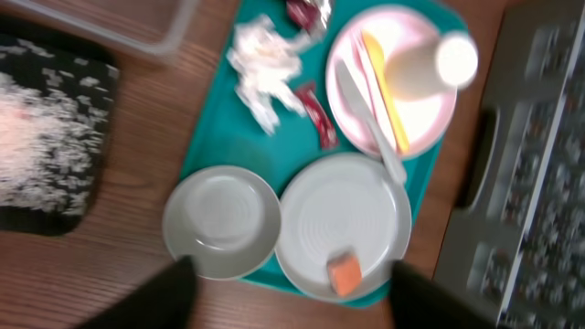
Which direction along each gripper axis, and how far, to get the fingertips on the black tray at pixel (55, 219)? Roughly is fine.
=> left 250 mm, down 115 mm, forward 181 mm
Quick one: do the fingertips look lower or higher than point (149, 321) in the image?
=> higher
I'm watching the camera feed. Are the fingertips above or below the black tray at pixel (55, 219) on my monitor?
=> below
